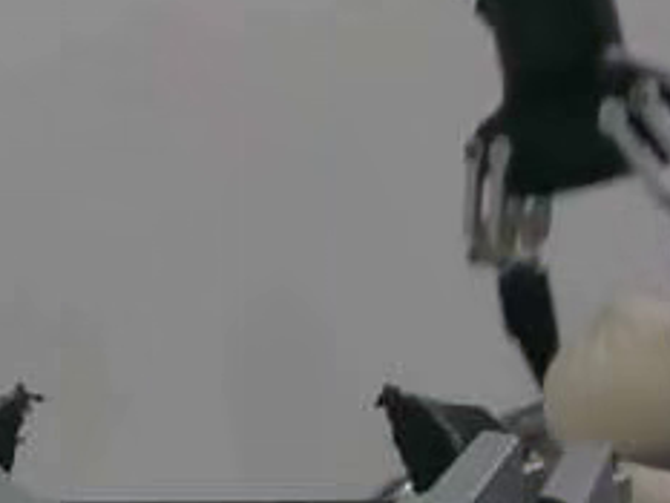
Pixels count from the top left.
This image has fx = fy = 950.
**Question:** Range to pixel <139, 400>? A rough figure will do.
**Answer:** Looking through the camera, pixel <139, 400> is about 64 cm away.

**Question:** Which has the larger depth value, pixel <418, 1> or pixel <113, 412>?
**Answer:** Of pixel <418, 1> and pixel <113, 412>, the more remote from the camera is pixel <418, 1>.

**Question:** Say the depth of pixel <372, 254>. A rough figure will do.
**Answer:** In this image, the depth of pixel <372, 254> is roughly 71 cm.

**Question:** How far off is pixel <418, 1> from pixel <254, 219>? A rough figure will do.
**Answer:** Pixel <254, 219> and pixel <418, 1> sit about 22 cm from each other.

